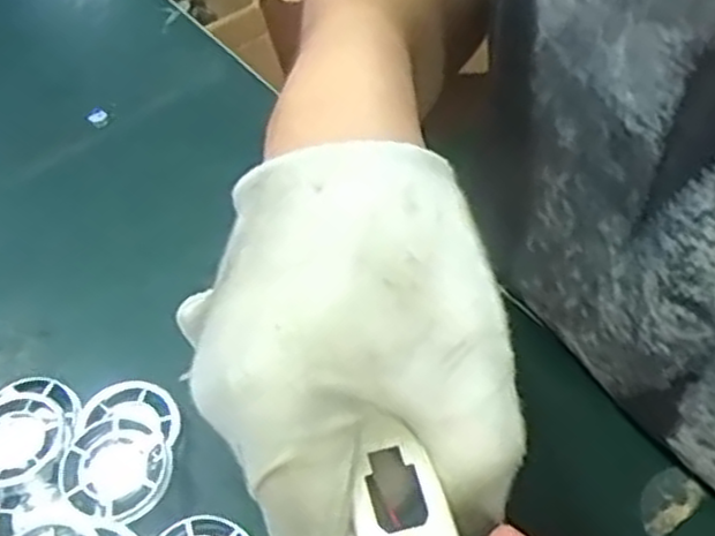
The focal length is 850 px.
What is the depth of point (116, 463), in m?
0.29
